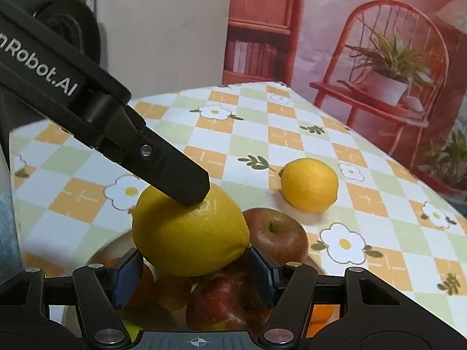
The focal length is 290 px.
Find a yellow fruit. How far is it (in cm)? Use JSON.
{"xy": [194, 241], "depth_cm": 12.4}
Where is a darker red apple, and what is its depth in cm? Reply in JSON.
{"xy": [275, 232], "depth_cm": 19.2}
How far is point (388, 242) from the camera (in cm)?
26.6
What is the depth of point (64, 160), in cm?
33.4
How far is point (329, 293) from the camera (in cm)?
8.5
